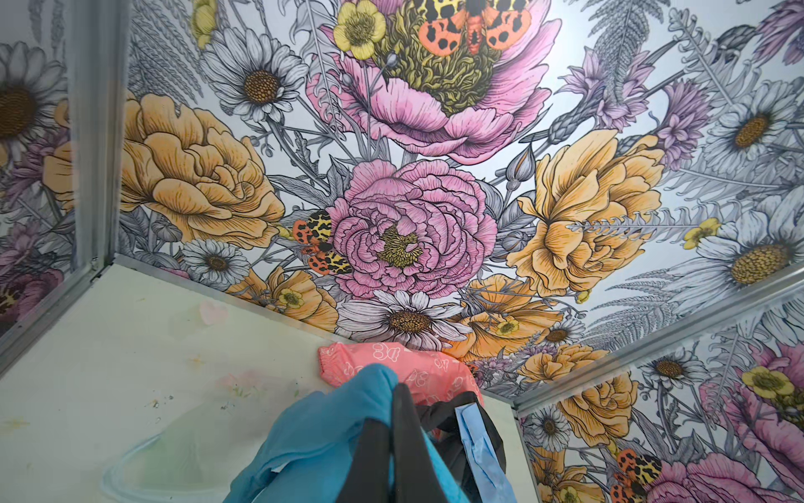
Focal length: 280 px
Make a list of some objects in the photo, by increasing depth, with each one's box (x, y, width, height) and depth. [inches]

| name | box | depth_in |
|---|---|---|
| light blue cloth | [455, 403, 61, 100] | 19.7 |
| black cloth | [417, 391, 89, 112] | 22.8 |
| pink printed cloth | [318, 342, 165, 63] | 27.9 |

